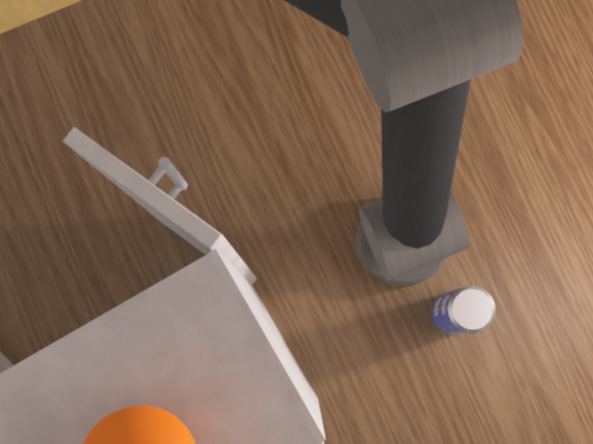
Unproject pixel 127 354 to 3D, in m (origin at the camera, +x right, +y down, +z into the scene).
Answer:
(-0.124, 0.097, 0.625)

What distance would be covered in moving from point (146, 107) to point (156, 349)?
55.5 centimetres

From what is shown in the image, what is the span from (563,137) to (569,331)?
0.252 metres

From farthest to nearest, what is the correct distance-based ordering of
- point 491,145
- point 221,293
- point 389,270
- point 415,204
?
point 491,145
point 389,270
point 415,204
point 221,293

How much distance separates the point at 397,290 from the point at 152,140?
0.372 meters

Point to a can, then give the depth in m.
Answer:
(463, 311), 0.941 m

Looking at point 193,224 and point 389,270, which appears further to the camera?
point 389,270

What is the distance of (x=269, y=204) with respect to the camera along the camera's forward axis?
1.096 metres

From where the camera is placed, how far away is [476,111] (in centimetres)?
111.0

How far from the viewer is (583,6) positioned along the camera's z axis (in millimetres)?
1128

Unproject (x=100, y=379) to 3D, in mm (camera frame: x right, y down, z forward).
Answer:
(-143, 115, 623)

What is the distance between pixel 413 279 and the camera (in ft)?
3.428

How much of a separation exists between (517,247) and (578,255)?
0.079m

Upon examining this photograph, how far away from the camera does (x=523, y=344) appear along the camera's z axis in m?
1.067

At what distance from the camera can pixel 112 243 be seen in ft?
3.580

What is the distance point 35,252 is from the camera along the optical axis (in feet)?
3.579

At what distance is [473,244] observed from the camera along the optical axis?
3.561 feet

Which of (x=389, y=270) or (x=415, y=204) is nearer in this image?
(x=415, y=204)
